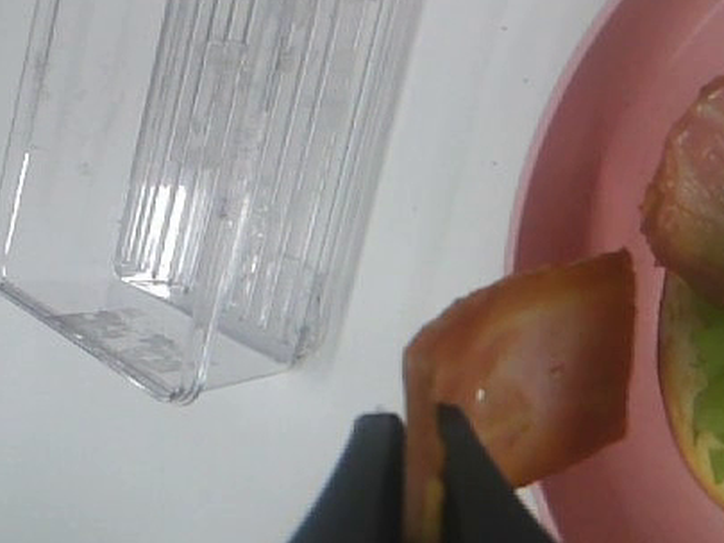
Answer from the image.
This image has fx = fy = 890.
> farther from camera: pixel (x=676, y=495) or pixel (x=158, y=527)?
Between pixel (x=676, y=495) and pixel (x=158, y=527), the greater distance from the camera belongs to pixel (x=158, y=527).
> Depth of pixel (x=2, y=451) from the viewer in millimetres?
Pixel (x=2, y=451) sits 432 millimetres from the camera.
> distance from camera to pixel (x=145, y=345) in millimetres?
Along the camera's viewing axis, pixel (x=145, y=345) is 301 millimetres out.
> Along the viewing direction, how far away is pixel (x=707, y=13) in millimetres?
The camera sees pixel (x=707, y=13) at a depth of 200 millimetres.
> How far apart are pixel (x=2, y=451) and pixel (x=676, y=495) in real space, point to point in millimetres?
The direct distance between pixel (x=2, y=451) and pixel (x=676, y=495) works out to 334 millimetres.
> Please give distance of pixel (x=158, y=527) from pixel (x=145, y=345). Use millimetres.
From pixel (x=158, y=527) to pixel (x=145, y=345) it is 86 millimetres.
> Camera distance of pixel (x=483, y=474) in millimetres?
The estimated depth of pixel (x=483, y=474) from the camera is 97 millimetres.
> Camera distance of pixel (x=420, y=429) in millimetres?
The estimated depth of pixel (x=420, y=429) from the camera is 109 millimetres.
